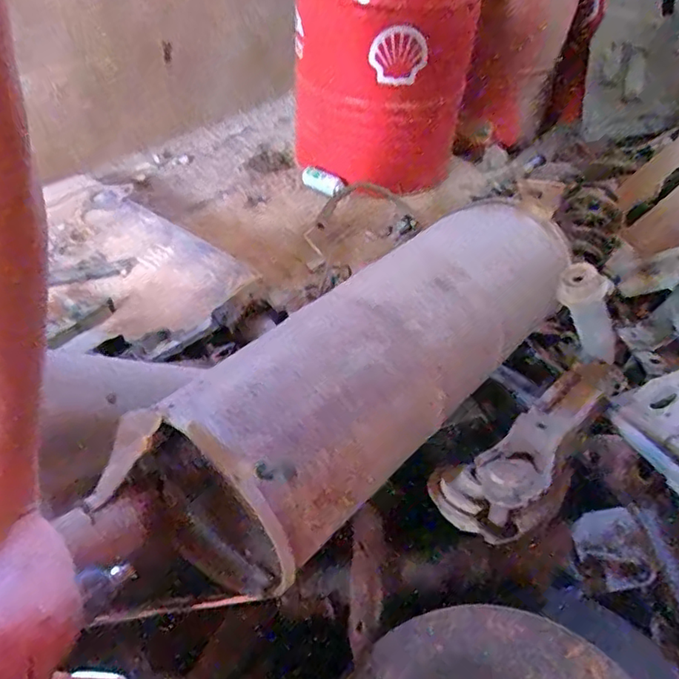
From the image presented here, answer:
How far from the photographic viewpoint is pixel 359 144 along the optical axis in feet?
6.283

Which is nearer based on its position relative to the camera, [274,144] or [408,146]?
[408,146]

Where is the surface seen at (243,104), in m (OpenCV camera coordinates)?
(-0.370, -0.904, 2.247)

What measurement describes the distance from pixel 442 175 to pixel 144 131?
3.490 feet

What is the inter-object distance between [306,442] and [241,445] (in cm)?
4.8

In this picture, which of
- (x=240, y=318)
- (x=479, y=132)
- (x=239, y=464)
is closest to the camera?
(x=239, y=464)

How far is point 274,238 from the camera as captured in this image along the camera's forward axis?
176.4 cm

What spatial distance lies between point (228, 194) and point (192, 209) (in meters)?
0.130

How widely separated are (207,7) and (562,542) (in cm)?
212.8

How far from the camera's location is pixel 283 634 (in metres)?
0.516

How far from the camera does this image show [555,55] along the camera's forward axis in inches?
61.66

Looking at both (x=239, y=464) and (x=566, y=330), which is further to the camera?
(x=566, y=330)

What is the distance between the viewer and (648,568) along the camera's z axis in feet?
1.708

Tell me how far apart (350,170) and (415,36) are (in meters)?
0.460

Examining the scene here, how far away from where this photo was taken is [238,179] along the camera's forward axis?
78.38 inches

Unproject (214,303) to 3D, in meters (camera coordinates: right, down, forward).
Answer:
(-0.306, -0.088, 1.430)

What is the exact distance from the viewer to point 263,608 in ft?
1.750

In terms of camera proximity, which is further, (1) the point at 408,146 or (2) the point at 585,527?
(1) the point at 408,146

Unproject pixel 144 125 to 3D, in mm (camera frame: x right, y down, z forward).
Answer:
(-698, -765, 2086)

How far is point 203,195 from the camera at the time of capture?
6.430 ft

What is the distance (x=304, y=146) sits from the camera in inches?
83.57

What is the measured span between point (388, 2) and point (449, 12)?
197mm

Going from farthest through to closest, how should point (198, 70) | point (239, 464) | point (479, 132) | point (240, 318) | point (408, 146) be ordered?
point (479, 132) > point (198, 70) > point (408, 146) > point (240, 318) > point (239, 464)
